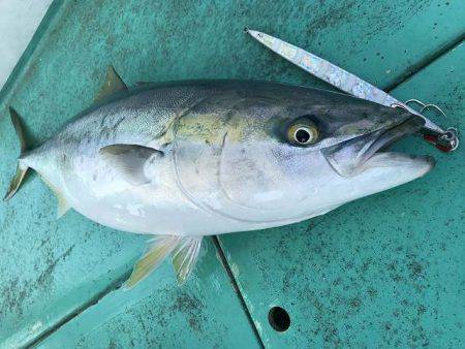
The scene depth at the point at <275, 95> is 81.4 cm.
The scene depth at the silver fish @ <217, 159> is 79.9 cm.
The scene depth at the point at <275, 246> is 94.8 cm.
The scene depth at the point at <298, 190> is 77.3 cm.
The scene depth at the point at <295, 172> is 76.8 cm.
Taking depth into account, the point at <275, 95> and the silver fish @ <217, 159> are 10.4 cm apart.
